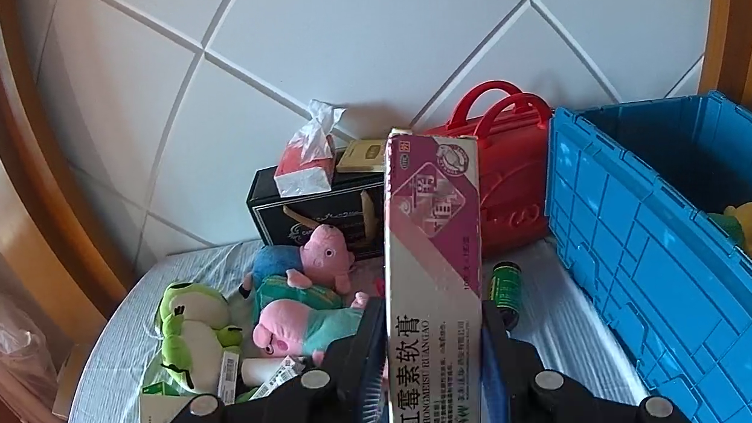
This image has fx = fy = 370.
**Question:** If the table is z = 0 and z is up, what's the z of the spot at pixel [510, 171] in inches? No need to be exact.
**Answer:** About 8 inches.

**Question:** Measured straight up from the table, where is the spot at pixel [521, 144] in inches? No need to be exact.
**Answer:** About 9 inches.

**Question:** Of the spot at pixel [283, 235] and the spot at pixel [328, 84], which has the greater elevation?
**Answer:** The spot at pixel [328, 84].

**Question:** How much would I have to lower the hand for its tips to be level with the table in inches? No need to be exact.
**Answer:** About 16 inches.

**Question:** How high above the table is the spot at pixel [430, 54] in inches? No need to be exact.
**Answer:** About 13 inches.

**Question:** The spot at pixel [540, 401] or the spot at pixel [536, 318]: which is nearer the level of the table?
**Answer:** The spot at pixel [536, 318].

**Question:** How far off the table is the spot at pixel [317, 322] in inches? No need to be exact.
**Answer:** About 4 inches.

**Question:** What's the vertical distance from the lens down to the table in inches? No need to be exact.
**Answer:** About 20 inches.

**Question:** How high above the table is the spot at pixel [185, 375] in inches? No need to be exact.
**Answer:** About 4 inches.

